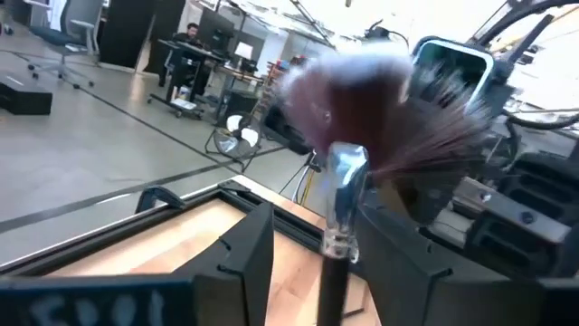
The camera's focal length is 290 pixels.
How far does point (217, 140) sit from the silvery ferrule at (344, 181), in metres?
Approximately 3.25 meters
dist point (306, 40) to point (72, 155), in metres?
Approximately 3.06 meters
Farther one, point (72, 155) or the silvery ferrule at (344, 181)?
Point (72, 155)
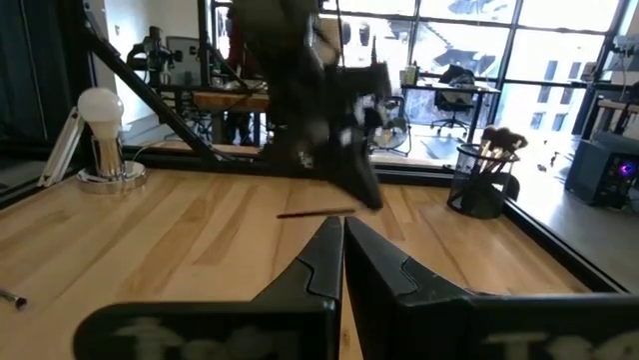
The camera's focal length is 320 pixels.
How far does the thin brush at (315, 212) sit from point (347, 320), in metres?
Approximately 0.21 meters
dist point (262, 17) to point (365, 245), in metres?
Approximately 0.21 meters
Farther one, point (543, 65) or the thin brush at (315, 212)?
Point (543, 65)
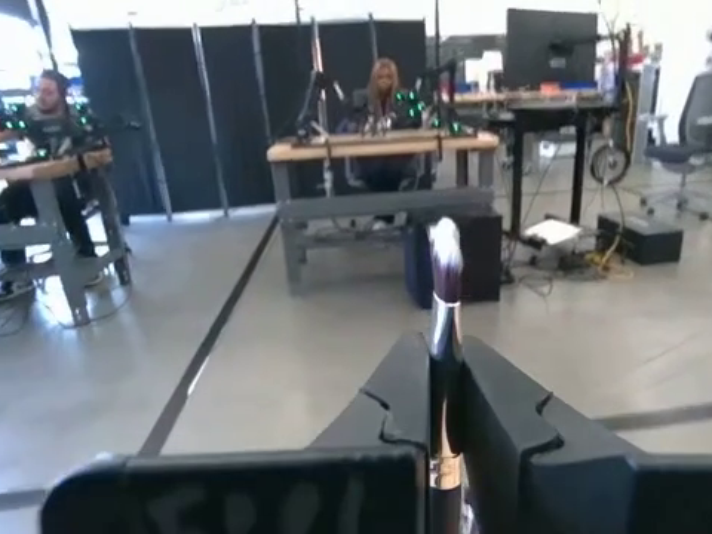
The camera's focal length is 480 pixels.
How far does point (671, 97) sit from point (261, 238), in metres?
Approximately 3.97 meters
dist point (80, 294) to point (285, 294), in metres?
Approximately 1.04 meters
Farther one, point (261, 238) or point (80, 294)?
Point (261, 238)
